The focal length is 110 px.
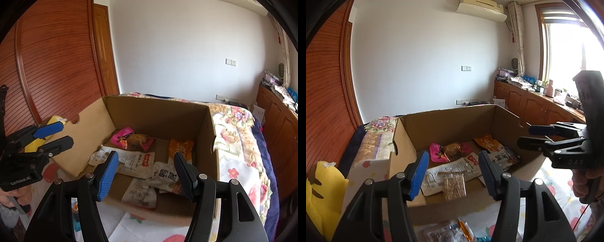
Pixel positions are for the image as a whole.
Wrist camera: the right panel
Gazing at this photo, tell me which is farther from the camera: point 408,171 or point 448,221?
point 448,221

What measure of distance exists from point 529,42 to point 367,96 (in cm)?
286.7

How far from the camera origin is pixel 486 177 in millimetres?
85

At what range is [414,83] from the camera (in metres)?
1.63

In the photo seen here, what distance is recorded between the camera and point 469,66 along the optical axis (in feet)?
5.65

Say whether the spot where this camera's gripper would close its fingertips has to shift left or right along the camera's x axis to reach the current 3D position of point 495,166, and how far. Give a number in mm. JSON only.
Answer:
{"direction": "right", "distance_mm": 34}

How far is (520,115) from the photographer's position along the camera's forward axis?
1.52 meters

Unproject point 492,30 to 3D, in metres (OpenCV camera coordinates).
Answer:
(0.677, -1.661, 1.450)

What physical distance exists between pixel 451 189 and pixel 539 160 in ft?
0.59

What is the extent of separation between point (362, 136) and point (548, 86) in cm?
211.8

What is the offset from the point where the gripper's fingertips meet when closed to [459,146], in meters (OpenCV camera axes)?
(0.016, 0.029, 0.187)

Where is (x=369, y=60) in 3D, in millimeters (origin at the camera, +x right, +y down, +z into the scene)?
(-1306, -964, 1189)

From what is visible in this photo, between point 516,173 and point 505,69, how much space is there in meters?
2.08

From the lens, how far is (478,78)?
6.152ft

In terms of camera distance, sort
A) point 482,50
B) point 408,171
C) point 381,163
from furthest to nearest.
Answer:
1. point 482,50
2. point 381,163
3. point 408,171

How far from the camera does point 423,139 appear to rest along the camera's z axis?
1.056 ft

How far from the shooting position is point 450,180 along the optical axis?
219 mm

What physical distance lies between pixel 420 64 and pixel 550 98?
1885 mm

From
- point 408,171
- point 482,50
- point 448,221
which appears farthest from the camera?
point 482,50

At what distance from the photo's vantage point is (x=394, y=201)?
4.8 cm

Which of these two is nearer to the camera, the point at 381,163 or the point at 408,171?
the point at 408,171

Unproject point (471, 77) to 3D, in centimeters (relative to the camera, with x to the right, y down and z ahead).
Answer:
(28.5, -78.8, 182.7)

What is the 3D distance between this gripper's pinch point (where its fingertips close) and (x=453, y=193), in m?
0.13

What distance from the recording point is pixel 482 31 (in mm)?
1449

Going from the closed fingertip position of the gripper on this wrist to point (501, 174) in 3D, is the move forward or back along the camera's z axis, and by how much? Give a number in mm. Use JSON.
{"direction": "back", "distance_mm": 56}

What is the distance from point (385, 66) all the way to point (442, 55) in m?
0.90
